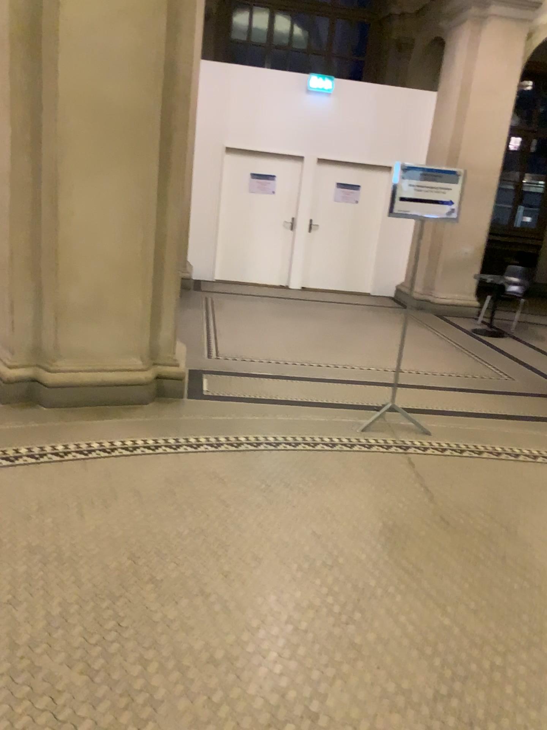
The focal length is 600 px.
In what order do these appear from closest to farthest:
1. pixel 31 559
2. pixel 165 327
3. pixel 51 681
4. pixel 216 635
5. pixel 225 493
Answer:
pixel 51 681
pixel 216 635
pixel 31 559
pixel 225 493
pixel 165 327

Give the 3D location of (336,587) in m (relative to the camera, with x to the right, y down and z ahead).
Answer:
(0.26, 0.92, 2.41)

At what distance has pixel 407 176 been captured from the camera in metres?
3.83

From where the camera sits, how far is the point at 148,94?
364 cm

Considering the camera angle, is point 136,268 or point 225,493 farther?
point 136,268

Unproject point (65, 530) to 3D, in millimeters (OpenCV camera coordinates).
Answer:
(-886, 742, 2576)

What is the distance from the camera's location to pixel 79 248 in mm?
3738

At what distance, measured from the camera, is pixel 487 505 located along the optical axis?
3.23 m

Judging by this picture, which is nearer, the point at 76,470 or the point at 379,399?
the point at 76,470

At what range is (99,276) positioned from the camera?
3848 mm

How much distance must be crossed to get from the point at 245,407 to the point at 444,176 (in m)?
2.03

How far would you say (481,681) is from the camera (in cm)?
202

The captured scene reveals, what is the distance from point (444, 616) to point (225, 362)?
3002mm

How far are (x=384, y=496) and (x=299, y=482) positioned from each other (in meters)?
0.46

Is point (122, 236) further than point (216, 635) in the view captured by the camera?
Yes

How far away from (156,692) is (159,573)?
0.58 m

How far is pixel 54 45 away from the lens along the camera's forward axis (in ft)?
11.2

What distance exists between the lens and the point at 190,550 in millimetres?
2541

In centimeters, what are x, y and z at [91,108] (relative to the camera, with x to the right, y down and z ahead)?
(-107, -146, 354)

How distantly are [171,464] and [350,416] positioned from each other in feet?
4.94

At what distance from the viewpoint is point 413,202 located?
384 centimetres

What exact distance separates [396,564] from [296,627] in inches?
25.3

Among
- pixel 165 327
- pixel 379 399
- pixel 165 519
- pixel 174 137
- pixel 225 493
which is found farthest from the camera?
pixel 379 399
